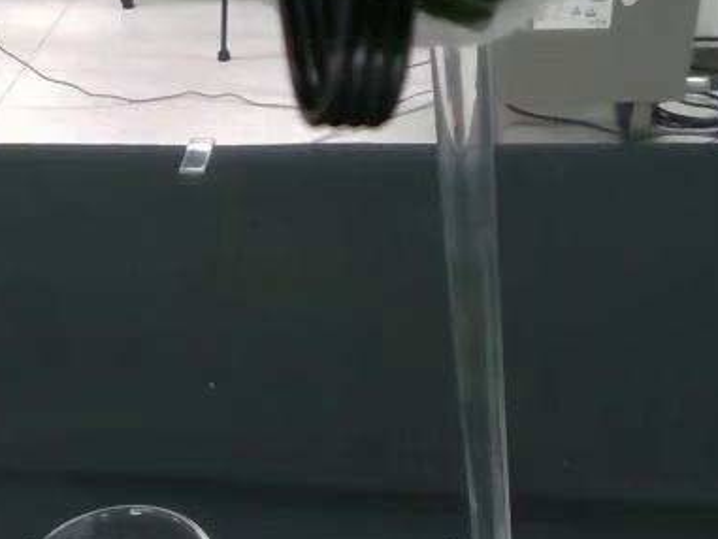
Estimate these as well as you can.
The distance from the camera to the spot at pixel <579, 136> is two hundred thirty-seven centimetres.
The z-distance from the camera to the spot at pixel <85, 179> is seventy-nine centimetres.
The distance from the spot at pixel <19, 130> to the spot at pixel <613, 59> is one hundred twenty-one centimetres.
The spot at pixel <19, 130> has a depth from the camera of two hundred forty-three centimetres.
